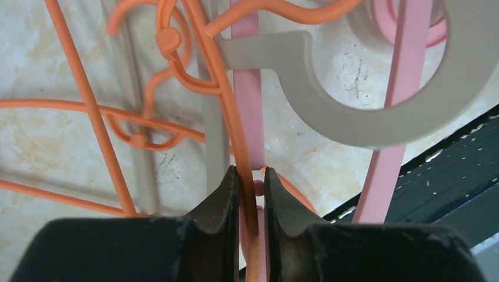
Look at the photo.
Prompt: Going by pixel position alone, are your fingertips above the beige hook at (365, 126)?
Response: No.

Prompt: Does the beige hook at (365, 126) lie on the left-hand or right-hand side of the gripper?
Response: Right, I think.

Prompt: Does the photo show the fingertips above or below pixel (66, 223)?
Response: In the photo, the fingertips are above pixel (66, 223).

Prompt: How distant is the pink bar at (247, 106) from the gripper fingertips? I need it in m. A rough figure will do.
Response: About 0.04m straight-line.

